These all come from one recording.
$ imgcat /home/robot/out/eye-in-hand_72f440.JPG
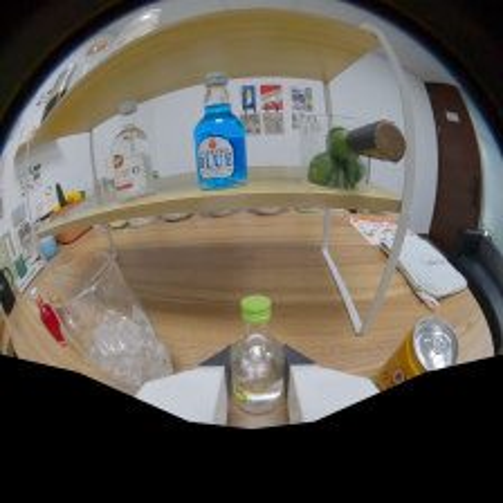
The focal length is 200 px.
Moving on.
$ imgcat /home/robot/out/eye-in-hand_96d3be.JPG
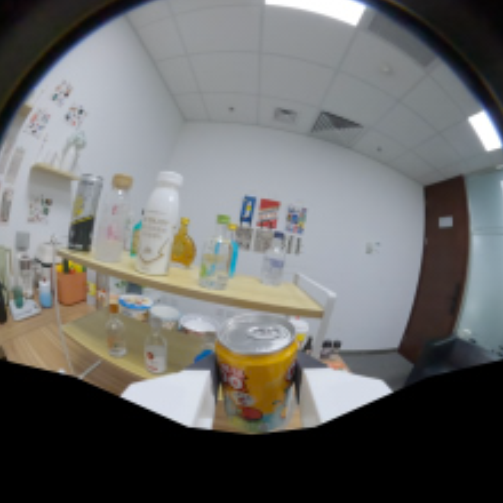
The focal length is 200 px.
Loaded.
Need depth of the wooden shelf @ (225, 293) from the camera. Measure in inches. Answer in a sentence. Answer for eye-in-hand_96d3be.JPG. The wooden shelf @ (225, 293) appears at a camera distance of 9.4 inches.
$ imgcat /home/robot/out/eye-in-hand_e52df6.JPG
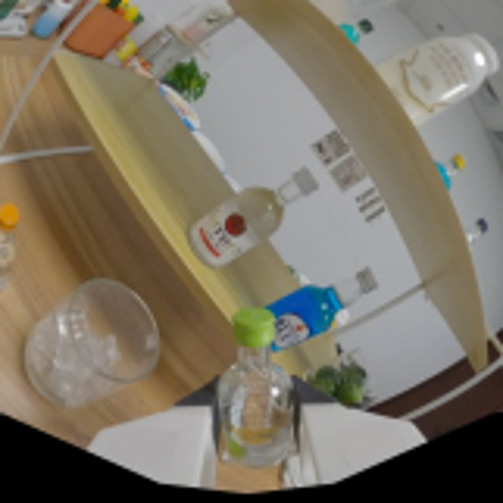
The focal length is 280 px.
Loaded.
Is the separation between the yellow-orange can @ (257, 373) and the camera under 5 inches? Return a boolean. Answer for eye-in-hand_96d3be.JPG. True
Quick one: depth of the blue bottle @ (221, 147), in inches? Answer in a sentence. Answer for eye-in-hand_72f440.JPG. The camera's distance to the blue bottle @ (221, 147) comes out to 4.7 inches.
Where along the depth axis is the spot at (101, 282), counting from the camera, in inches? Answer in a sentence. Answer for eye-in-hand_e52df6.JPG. Seen from the camera, the spot at (101, 282) lies at a depth of 5.4 inches.
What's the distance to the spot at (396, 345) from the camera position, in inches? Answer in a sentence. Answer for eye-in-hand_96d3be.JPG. From where the picture was taken, the spot at (396, 345) is about 83.5 inches away.
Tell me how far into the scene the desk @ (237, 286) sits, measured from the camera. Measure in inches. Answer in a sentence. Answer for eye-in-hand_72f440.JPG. The desk @ (237, 286) appears at a camera distance of 11.4 inches.
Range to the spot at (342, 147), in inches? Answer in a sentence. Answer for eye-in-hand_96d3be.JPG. Along the camera's viewing axis, the spot at (342, 147) is 81.6 inches out.
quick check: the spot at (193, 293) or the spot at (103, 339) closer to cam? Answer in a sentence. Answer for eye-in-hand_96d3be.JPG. Of the spot at (193, 293) and the spot at (103, 339), the shallower in depth is the spot at (193, 293).
